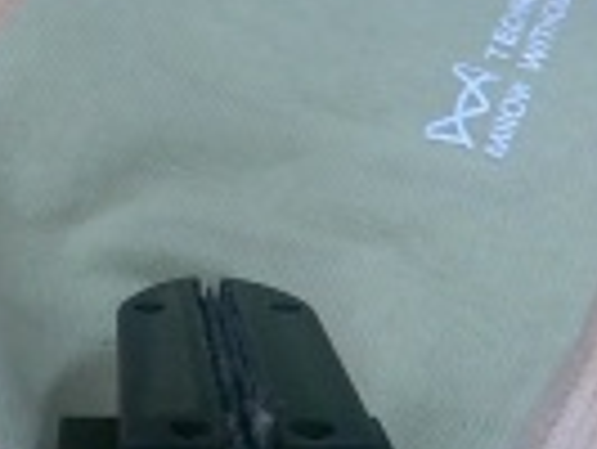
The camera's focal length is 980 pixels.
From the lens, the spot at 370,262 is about 10.6 centimeters away.
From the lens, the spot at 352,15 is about 12.4 centimeters away.
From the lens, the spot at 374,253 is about 10.6 centimeters away.
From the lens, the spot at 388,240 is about 10.7 centimeters away.
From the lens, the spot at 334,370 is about 8.6 centimeters away.
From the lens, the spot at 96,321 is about 10.0 centimeters away.
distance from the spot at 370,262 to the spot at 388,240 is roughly 0.3 centimeters
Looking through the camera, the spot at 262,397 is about 8.0 centimeters away.
